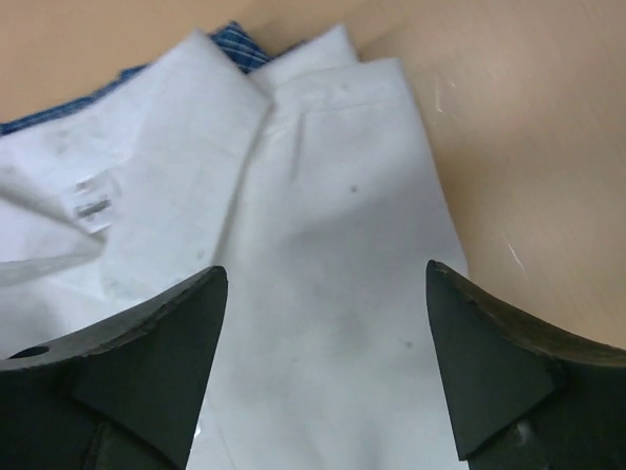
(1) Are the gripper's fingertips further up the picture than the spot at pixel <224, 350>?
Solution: Yes.
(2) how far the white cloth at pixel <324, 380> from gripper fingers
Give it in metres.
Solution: 0.060 metres.
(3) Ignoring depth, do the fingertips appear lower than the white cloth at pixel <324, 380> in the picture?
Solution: No.
